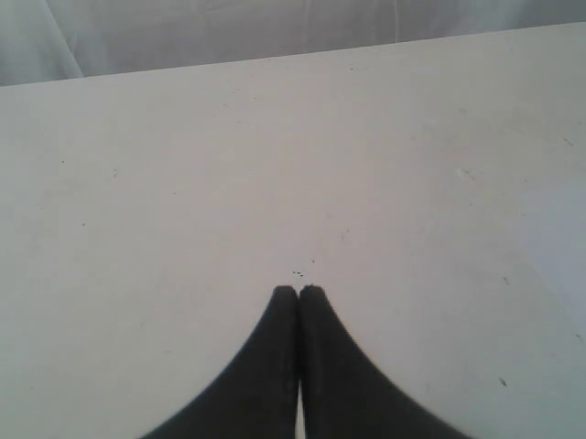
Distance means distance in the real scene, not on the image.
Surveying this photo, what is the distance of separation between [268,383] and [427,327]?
0.23 m

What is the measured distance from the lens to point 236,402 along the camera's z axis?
0.07 metres

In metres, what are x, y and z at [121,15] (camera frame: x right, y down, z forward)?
(-0.279, -0.302, 0.747)

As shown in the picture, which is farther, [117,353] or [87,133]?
[87,133]

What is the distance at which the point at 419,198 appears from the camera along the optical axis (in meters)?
0.38

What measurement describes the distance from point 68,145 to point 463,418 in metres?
0.49

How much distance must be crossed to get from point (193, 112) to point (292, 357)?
1.696 feet

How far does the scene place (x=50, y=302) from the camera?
33.1 centimetres

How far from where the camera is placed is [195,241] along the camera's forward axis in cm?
36.5

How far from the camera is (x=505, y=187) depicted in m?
0.38

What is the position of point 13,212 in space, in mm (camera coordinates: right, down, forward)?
(-265, 13, 434)

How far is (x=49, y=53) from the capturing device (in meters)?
0.81

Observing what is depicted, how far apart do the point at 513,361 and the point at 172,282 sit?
0.744ft

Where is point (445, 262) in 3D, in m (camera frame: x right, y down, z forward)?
(0.107, 0.045, 0.316)

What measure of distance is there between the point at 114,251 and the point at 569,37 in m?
0.62

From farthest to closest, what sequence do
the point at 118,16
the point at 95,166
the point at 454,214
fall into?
the point at 118,16
the point at 95,166
the point at 454,214

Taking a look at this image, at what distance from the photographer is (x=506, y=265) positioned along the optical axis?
308 millimetres

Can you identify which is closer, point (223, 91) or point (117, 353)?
point (117, 353)

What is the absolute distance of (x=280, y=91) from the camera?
1.915 feet

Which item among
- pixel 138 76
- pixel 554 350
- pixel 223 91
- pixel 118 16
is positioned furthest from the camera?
pixel 118 16

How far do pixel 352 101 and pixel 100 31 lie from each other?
489 millimetres

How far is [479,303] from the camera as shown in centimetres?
28.6

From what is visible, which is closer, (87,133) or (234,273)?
(234,273)
